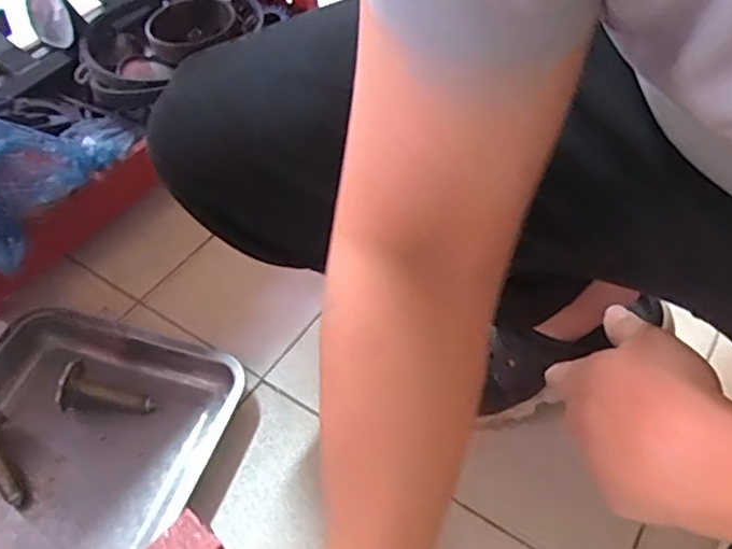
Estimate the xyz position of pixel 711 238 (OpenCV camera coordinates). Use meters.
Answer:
(0.189, -0.020, 0.350)

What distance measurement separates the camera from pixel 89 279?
2.414 feet

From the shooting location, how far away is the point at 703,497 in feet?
0.76

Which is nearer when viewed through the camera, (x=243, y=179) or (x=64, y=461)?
(x=243, y=179)

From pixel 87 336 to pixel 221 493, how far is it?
23.7 centimetres

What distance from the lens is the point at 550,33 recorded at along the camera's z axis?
21.3 centimetres

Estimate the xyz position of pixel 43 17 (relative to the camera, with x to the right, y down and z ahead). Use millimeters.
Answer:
(-436, -347, 846)

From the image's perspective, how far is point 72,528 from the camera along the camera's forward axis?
0.58 meters

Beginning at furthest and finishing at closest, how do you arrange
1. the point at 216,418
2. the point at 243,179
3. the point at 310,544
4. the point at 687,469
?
the point at 216,418
the point at 310,544
the point at 243,179
the point at 687,469

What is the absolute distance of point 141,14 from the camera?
0.92 meters

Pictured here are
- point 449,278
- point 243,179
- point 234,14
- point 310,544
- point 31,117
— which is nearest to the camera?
point 449,278

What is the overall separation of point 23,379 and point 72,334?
0.221 feet

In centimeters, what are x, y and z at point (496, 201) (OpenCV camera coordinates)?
(5.4, -3.0, 26.4)

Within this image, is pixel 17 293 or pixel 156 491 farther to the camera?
pixel 17 293

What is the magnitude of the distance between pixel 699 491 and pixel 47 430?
2.015 ft

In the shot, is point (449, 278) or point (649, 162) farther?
point (649, 162)

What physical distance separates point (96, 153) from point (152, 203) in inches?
3.50

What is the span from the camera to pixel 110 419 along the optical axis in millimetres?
653

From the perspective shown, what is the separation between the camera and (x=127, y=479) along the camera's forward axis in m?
0.61

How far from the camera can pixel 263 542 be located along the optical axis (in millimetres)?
578

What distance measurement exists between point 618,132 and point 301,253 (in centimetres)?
21.2

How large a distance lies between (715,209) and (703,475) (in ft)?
0.53

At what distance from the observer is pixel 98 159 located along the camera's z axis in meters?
0.73
